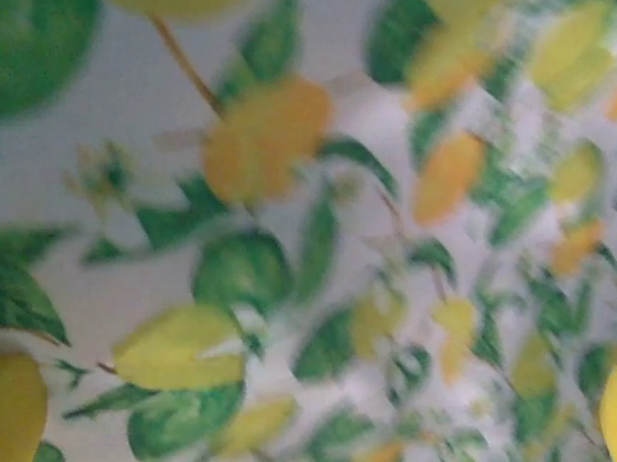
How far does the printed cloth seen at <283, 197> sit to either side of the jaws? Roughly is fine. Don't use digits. Left seven millimetres.
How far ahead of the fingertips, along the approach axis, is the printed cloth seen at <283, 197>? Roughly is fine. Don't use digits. Twenty-eight millimetres.
